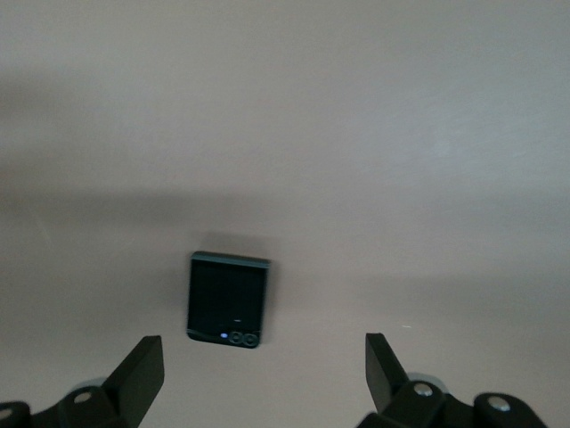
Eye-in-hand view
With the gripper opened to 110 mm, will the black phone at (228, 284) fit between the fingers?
yes

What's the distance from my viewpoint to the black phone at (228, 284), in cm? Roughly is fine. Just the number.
31

